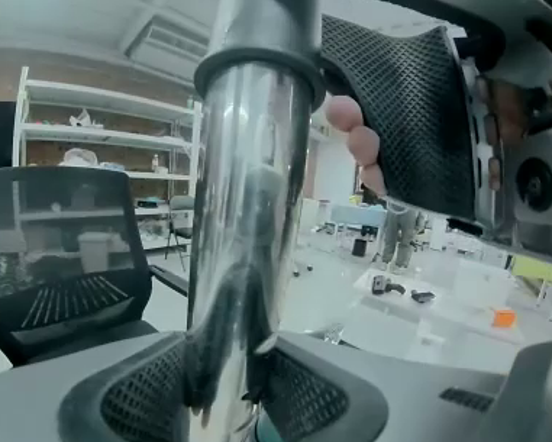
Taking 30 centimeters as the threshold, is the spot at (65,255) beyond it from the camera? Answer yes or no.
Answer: Yes.
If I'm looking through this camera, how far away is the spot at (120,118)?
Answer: Close to 234.8 centimeters.
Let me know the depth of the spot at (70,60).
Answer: I'd estimate 163.9 centimeters.
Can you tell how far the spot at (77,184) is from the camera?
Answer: The camera is 48.4 centimeters from the spot at (77,184).
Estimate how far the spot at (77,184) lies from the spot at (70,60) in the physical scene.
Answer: Approximately 297.7 centimeters.
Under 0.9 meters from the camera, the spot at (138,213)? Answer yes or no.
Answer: No.
